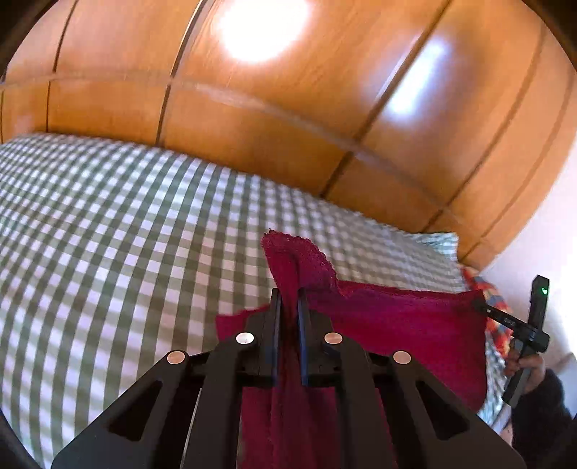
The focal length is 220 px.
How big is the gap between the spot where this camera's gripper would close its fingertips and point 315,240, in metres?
0.20

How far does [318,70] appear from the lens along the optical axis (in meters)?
0.29

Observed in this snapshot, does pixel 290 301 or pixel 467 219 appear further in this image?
pixel 467 219

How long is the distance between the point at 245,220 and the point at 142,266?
14.8 centimetres

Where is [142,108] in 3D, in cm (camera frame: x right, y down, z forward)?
(-28.1, -25.8, 29.3)

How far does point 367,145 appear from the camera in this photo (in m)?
0.41

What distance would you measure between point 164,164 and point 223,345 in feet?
1.05

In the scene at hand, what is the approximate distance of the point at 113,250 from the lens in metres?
0.17

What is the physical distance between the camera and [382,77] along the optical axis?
298 millimetres

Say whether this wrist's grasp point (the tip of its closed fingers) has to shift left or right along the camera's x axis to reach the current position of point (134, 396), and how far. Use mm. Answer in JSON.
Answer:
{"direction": "left", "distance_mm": 45}

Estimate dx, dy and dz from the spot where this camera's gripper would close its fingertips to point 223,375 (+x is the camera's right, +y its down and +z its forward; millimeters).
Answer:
(-20, 5, -75)

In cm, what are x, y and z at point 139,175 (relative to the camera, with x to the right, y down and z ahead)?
(-21.6, -9.7, 25.2)

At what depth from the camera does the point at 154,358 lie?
134 millimetres

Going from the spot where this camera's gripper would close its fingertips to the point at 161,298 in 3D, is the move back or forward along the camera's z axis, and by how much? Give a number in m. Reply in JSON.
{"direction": "forward", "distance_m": 0.042}

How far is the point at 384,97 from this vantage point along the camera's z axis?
0.33m

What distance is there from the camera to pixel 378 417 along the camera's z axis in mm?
40

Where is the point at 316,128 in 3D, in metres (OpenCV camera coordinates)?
(0.050, -0.219, 0.379)

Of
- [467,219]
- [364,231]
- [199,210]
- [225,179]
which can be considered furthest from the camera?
[467,219]

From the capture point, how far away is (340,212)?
0.42m

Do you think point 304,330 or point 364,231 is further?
point 364,231

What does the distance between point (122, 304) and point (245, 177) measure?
27.4cm

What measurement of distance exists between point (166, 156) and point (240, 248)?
210 mm

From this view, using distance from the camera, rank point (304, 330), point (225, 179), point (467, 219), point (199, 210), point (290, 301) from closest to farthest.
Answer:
point (304, 330) → point (290, 301) → point (199, 210) → point (225, 179) → point (467, 219)

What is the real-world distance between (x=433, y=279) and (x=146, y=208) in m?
0.58

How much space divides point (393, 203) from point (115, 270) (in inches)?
23.01

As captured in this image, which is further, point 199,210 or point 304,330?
point 199,210

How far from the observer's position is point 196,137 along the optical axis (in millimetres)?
362
